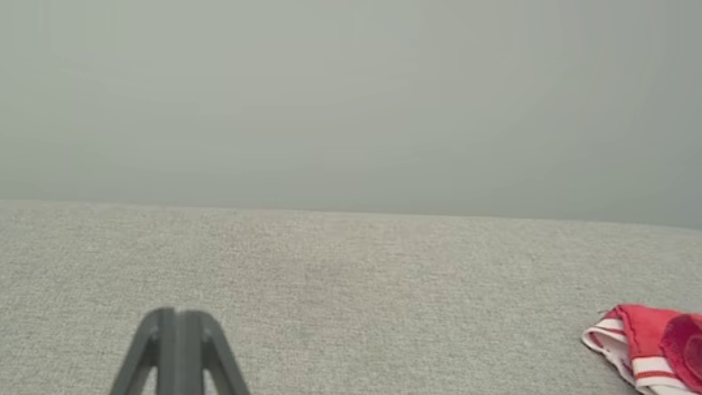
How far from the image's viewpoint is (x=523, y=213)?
0.709 meters

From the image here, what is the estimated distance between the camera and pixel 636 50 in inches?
25.20

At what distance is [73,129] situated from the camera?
2.112 ft

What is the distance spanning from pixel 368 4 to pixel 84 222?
324 millimetres

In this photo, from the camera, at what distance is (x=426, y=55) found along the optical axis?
63.1cm

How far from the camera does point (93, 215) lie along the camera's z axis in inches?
17.00

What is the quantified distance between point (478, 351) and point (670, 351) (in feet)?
0.257

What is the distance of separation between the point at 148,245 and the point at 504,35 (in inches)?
14.92

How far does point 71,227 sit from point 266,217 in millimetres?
139

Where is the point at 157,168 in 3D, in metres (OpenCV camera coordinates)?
(-0.202, -0.033, 0.668)

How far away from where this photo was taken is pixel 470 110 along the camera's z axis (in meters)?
0.657

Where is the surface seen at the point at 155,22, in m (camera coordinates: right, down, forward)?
(-0.181, -0.167, 0.601)

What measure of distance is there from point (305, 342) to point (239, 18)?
0.375 metres

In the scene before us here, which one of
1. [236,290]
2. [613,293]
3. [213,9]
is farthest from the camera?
[213,9]

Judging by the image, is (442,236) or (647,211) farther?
(647,211)

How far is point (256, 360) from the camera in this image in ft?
1.001

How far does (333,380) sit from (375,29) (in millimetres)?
393

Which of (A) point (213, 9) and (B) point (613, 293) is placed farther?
(A) point (213, 9)

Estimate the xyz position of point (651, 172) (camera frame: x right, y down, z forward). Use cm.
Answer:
(26.7, -1.9, 69.5)

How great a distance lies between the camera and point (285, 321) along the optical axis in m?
0.339

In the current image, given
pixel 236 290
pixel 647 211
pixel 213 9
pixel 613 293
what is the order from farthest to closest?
pixel 647 211, pixel 213 9, pixel 613 293, pixel 236 290

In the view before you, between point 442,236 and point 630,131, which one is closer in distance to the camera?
point 442,236

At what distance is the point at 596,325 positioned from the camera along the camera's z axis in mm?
365
